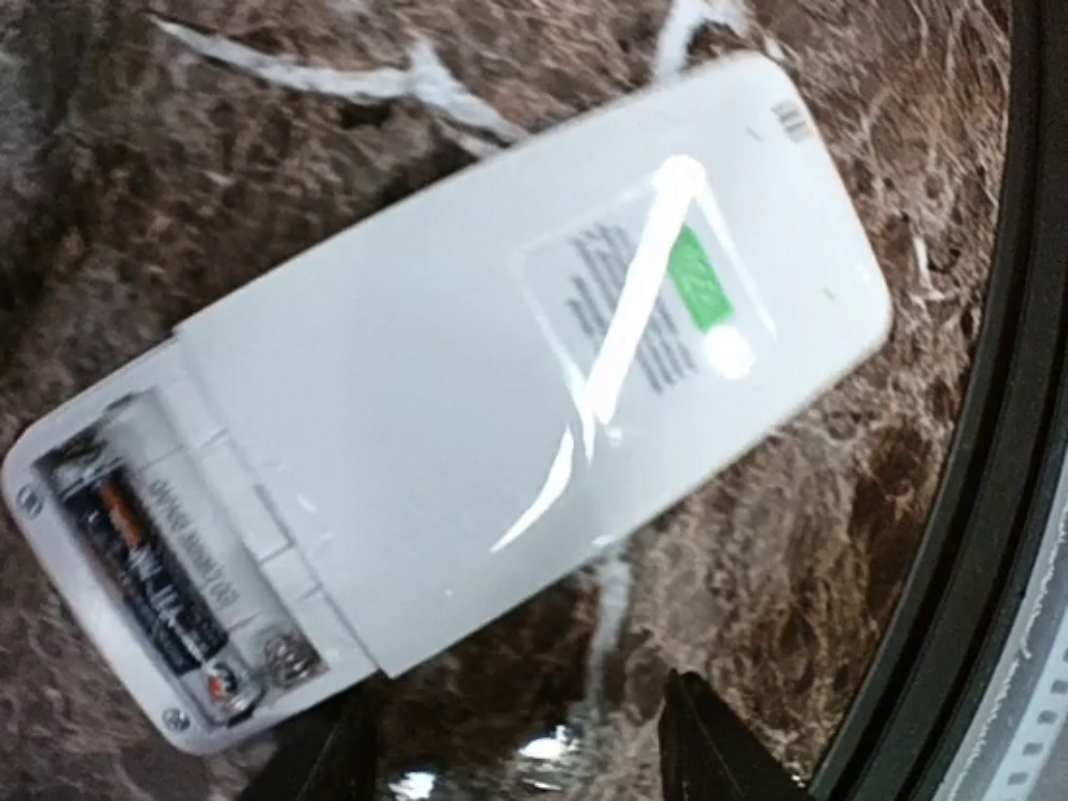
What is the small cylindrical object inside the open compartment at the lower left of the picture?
It is a battery.

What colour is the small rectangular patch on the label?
Green.

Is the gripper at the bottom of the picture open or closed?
The gripper is open, with a gap between its two fingers.

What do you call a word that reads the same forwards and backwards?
A word that reads the same both ways is called a palindrome.

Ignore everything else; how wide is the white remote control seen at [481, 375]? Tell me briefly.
54 millimeters or so.

